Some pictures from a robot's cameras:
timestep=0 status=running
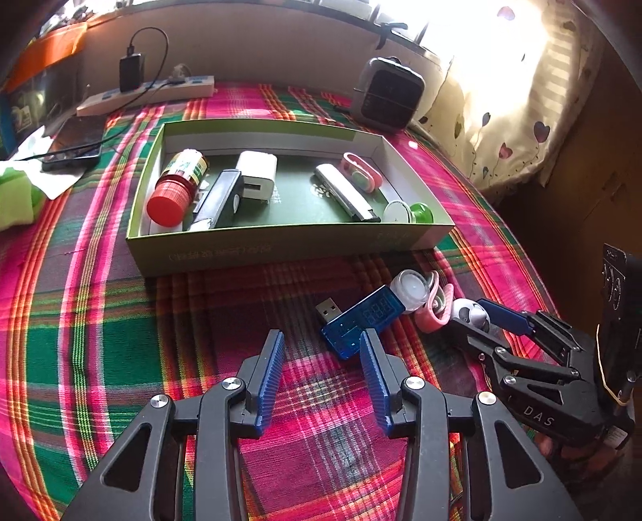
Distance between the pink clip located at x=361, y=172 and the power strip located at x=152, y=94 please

Roughly 35.3 centimetres.

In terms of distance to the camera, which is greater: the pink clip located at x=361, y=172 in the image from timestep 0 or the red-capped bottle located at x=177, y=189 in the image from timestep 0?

the pink clip

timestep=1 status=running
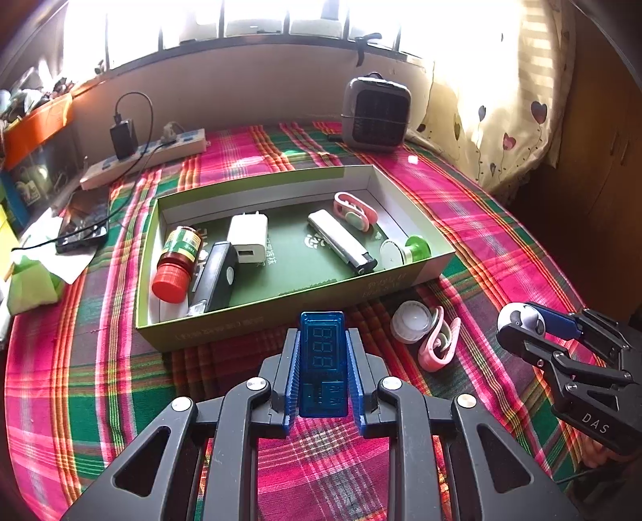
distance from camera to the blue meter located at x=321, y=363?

Around 10.7 centimetres.

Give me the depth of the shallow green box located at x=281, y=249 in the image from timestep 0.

Roughly 14.3 centimetres.

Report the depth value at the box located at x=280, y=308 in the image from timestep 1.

The box located at x=280, y=308 in the image from timestep 1 sits about 14.7 centimetres away.

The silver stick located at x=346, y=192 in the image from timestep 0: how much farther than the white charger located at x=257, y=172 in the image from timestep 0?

Roughly 3.4 centimetres.

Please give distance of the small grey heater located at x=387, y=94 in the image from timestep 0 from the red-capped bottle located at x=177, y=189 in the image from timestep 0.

Best guess: 37.2 centimetres.

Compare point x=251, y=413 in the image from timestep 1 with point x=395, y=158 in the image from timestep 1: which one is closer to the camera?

The closer one is point x=251, y=413 in the image from timestep 1.

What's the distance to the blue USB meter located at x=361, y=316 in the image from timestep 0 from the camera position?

It's roughly 13.6 centimetres from the lens.

